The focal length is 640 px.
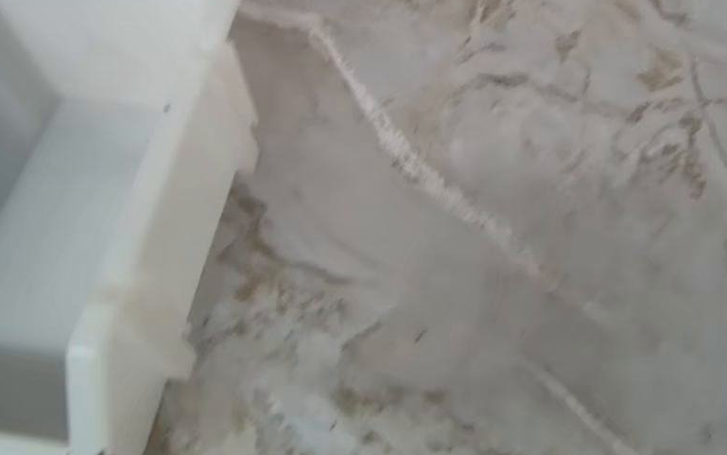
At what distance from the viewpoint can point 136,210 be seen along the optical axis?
0.212m

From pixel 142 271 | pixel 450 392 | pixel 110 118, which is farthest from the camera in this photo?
pixel 110 118

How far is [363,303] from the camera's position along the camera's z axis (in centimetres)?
27.6

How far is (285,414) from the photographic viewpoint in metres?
0.261

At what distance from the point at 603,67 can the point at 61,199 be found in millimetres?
269

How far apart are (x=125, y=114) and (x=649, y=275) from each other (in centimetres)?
25.7

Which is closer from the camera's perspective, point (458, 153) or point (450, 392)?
point (450, 392)

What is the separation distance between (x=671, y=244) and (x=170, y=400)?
0.710ft

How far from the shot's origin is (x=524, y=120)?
0.306 metres

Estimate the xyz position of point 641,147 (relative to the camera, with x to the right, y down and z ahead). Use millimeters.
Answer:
(136, -37, 294)

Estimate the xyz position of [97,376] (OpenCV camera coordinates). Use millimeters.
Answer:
(-73, 37, 198)

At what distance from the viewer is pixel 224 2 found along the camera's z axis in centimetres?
24.9

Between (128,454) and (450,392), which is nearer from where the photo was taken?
(128,454)

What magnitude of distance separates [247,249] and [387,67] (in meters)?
0.113

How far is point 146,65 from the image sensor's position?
29.6cm

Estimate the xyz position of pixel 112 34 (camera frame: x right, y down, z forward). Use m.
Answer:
(-0.107, -0.080, 0.281)

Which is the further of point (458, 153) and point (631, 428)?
point (458, 153)

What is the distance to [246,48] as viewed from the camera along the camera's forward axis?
1.125 ft

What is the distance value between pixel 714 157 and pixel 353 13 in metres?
0.202

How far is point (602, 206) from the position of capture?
0.283m

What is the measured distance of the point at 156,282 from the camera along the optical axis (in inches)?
8.82

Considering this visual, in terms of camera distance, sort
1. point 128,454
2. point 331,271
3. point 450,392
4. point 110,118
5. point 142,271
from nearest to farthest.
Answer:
point 142,271 → point 128,454 → point 450,392 → point 331,271 → point 110,118

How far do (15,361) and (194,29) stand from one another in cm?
14.1
